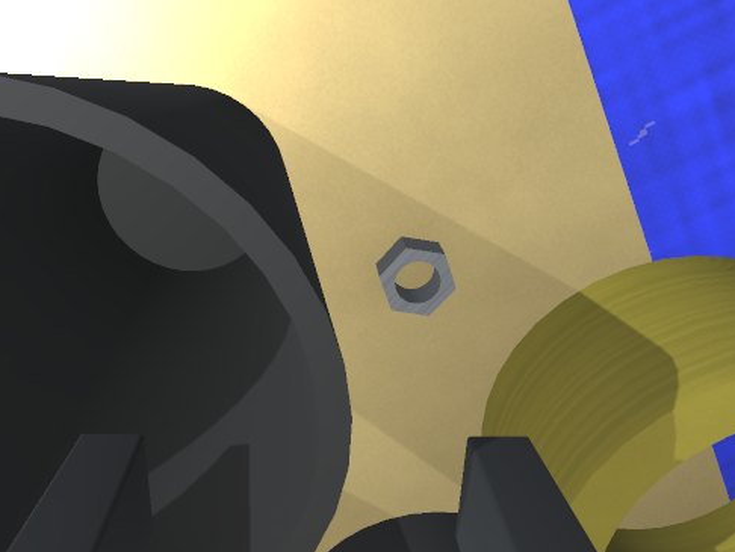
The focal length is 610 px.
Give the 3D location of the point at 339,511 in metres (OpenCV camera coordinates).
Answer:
(-0.009, 0.069, 0.181)

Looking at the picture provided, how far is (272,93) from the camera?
133mm

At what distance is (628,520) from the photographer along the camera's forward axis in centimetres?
19.0

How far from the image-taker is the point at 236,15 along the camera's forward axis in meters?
0.126

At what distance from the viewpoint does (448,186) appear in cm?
14.5

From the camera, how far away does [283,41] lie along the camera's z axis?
5.09 inches

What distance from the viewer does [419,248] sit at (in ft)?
0.468

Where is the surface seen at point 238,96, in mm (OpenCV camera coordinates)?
(-29, -40, 133)

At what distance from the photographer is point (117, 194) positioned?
0.135m

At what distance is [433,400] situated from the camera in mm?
168
